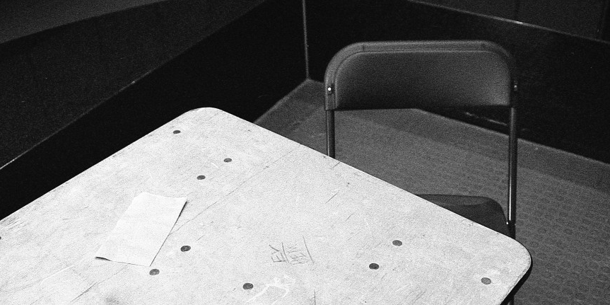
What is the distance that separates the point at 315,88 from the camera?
3.44 m

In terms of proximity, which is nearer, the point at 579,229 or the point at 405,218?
the point at 405,218

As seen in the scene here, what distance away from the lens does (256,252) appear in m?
1.32

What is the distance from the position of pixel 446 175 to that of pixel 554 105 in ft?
1.72

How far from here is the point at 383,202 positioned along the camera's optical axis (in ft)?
4.71

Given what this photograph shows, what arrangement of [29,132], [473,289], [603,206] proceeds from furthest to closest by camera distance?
1. [603,206]
2. [29,132]
3. [473,289]

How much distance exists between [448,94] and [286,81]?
156 centimetres

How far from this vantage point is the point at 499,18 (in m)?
2.76

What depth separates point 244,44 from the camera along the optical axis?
9.77 feet

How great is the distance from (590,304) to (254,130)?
1.24 meters

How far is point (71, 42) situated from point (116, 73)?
267 millimetres

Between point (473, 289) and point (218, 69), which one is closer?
point (473, 289)

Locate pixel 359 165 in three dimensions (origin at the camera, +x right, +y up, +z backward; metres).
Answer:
(0.22, -0.05, -2.88)

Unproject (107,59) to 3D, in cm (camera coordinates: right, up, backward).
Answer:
(-70, 33, -252)

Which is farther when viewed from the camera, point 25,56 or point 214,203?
point 25,56

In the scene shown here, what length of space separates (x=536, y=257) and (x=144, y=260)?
59.9 inches

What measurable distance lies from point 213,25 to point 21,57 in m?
0.73

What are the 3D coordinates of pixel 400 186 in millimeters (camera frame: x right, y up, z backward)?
(369, -131, -2723)

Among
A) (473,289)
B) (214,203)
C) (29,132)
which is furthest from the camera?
(29,132)

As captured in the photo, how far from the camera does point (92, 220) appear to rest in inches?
55.8

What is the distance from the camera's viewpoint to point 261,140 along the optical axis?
165 cm

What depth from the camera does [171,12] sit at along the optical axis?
2.82m

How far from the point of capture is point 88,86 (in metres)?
2.39
